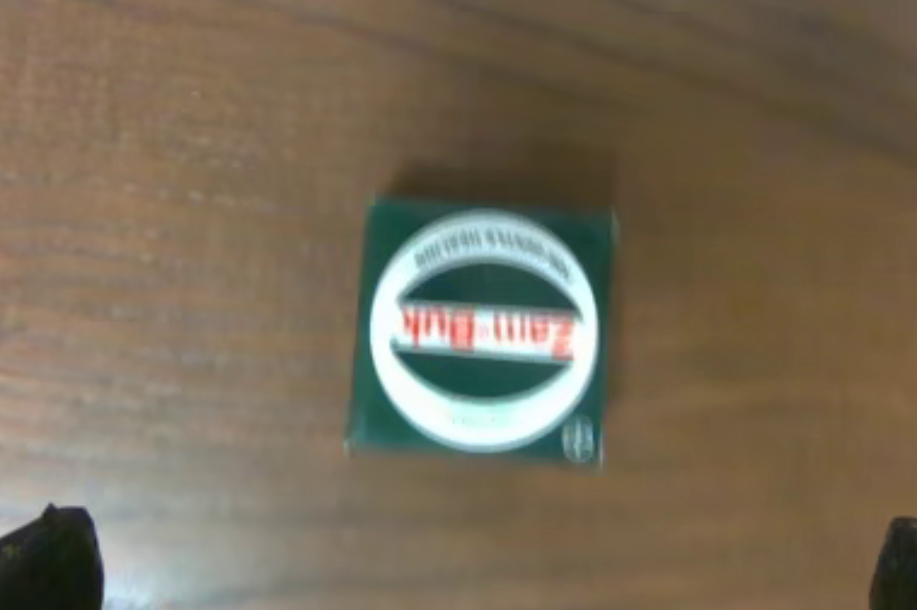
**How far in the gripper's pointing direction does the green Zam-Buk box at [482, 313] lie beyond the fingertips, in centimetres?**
9.9 cm.

